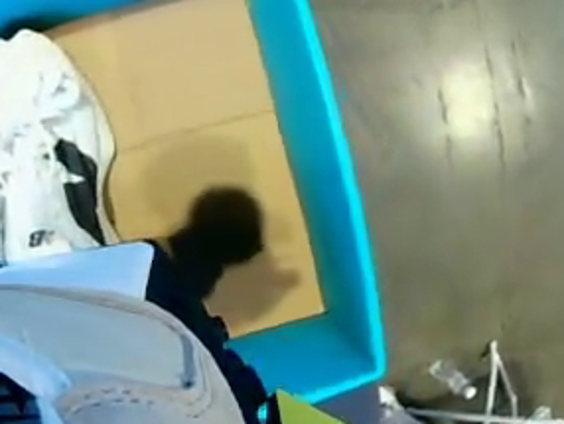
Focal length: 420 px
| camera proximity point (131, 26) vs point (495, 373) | point (131, 26) |
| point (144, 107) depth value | 37 cm |
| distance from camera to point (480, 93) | 133 cm |
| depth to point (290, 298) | 42 cm |
